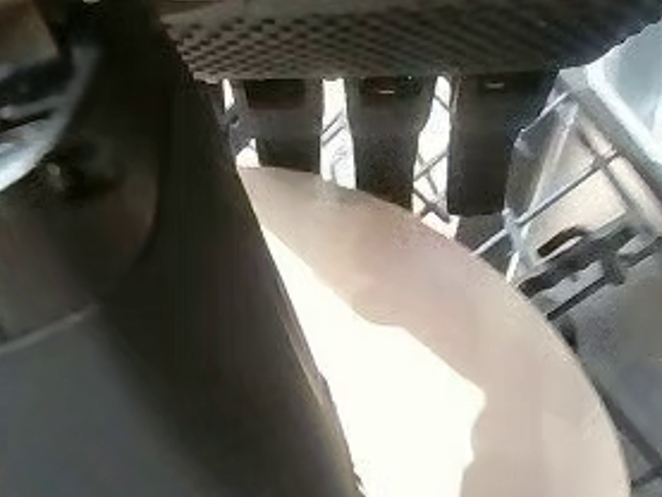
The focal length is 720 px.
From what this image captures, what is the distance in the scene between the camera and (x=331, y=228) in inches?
5.85

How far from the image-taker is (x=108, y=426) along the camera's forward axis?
6.0cm

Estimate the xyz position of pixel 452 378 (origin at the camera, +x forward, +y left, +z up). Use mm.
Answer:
(147, -25, -27)

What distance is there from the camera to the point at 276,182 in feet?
0.48

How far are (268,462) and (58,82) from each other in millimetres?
40

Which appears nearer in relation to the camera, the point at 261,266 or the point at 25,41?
the point at 25,41

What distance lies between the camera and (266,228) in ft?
0.46

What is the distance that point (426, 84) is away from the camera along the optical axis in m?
0.13

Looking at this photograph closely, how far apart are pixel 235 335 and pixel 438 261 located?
96 mm

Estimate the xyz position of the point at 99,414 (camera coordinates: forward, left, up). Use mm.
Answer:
(60, 20, -14)

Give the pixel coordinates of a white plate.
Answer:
(469, 445)

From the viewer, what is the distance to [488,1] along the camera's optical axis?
0.212ft

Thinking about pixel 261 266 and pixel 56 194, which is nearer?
pixel 56 194

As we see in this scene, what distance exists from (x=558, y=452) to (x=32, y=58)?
0.451 feet

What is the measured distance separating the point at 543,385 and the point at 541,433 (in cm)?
1.0

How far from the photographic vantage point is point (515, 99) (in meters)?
0.12

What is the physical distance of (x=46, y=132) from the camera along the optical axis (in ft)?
0.17
